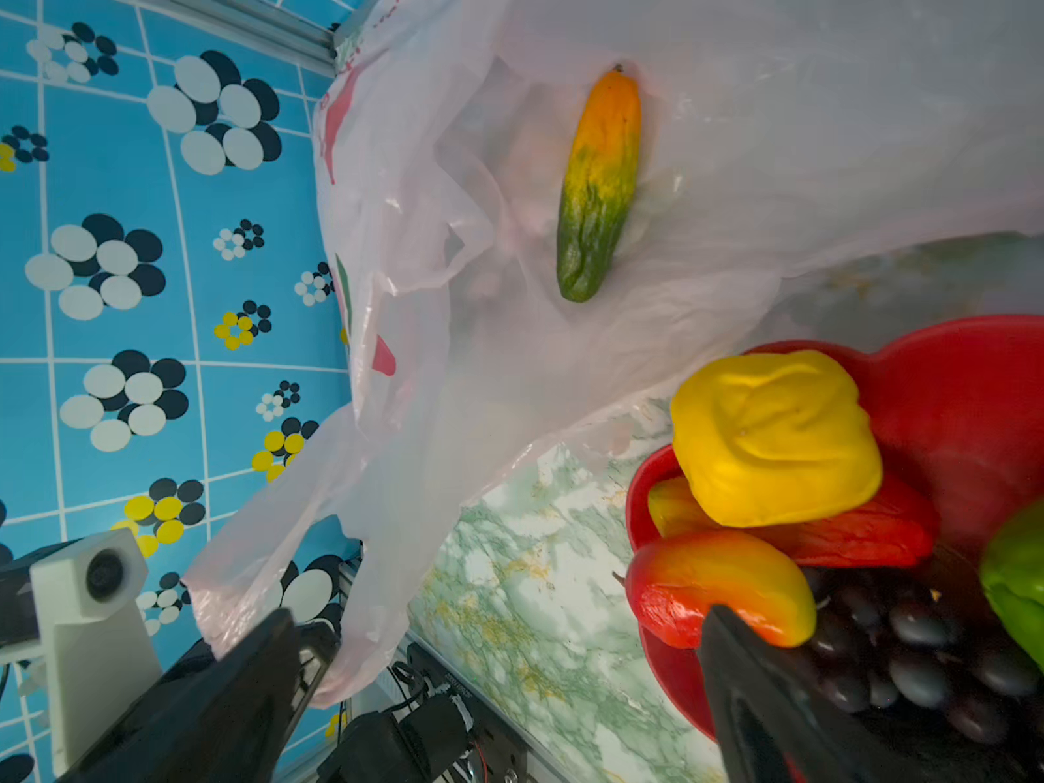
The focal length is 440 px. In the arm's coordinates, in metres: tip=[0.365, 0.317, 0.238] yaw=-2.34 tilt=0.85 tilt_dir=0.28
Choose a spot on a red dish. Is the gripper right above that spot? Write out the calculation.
Red dish: pixel (973, 398)
Where the gripper would land: (703, 495)
Error right in the picture: about 0.078 m
Error up in the picture: about 0.040 m
Picture right, in the arm's axes = (cos(yaw), sin(yaw)) = (cos(-2.34), sin(-2.34)) = (-0.696, -0.718)
Picture up, in the arm's axes = (-sin(yaw), cos(yaw)) = (0.718, -0.696)
Move = error right * picture right + error up * picture up = 0.078 * (-0.696, -0.718) + 0.040 * (0.718, -0.696) = (-0.026, -0.084) m
Goal = tip + move = (0.365, 0.317) + (-0.026, -0.084) = (0.339, 0.233) m
Length of the move = sqrt((-0.026)^2 + (-0.084)^2) = 0.088 m
Lined up (within 0.02 m)? 0.088 >= 0.02, so no
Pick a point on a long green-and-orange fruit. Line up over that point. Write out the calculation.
Long green-and-orange fruit: pixel (599, 186)
Where the gripper would land: (703, 495)
Error right in the picture: about -0.080 m
Error up in the picture: about 0.148 m
Picture right, in the arm's axes = (cos(yaw), sin(yaw)) = (cos(-2.34), sin(-2.34)) = (-0.696, -0.718)
Picture up, in the arm's axes = (-sin(yaw), cos(yaw)) = (0.718, -0.696)
Move = error right * picture right + error up * picture up = -0.080 * (-0.696, -0.718) + 0.148 * (0.718, -0.696) = (0.162, -0.046) m
Goal = tip + move = (0.365, 0.317) + (0.162, -0.046) = (0.527, 0.271) m
Length of the move = sqrt(0.162^2 + (-0.046)^2) = 0.168 m
Lined up to begin with (within 0.02 m)? 0.168 >= 0.02, so no
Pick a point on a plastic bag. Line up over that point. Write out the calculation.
Plastic bag: pixel (851, 128)
Where the gripper would land: (703, 495)
Error right in the picture: about 0.032 m
Error up in the picture: about 0.159 m
Picture right, in the arm's axes = (cos(yaw), sin(yaw)) = (cos(-2.34), sin(-2.34)) = (-0.696, -0.718)
Picture up, in the arm's axes = (-sin(yaw), cos(yaw)) = (0.718, -0.696)
Move = error right * picture right + error up * picture up = 0.032 * (-0.696, -0.718) + 0.159 * (0.718, -0.696) = (0.092, -0.134) m
Goal = tip + move = (0.365, 0.317) + (0.092, -0.134) = (0.457, 0.183) m
Length of the move = sqrt(0.092^2 + (-0.134)^2) = 0.163 m
Lined up to begin with (within 0.02 m)? 0.163 >= 0.02, so no
